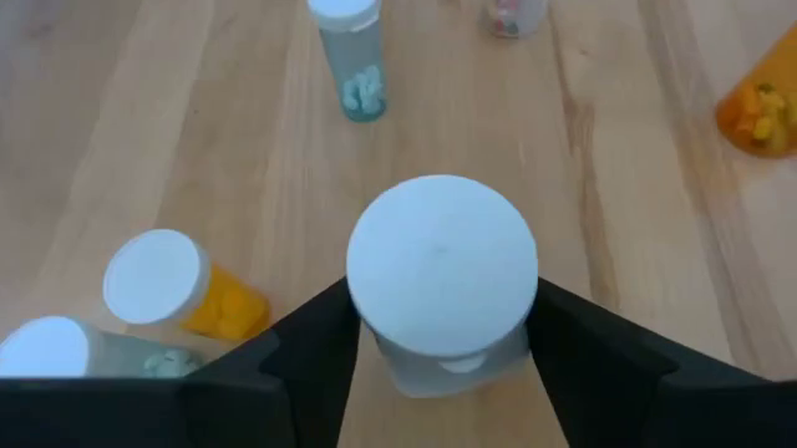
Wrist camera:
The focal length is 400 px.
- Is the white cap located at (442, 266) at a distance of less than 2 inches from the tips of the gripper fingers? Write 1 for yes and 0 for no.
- 1
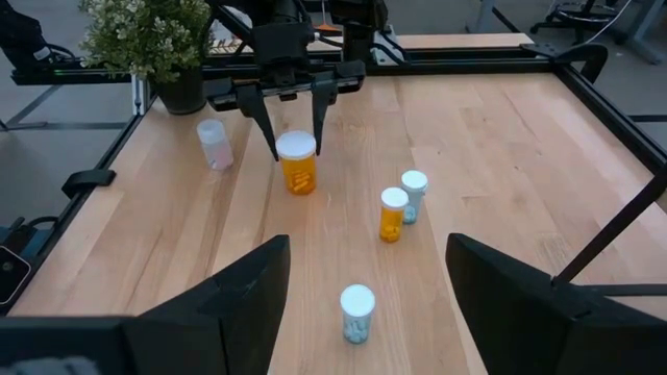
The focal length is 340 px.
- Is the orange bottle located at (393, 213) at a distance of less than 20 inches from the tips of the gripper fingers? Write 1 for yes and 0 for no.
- 1
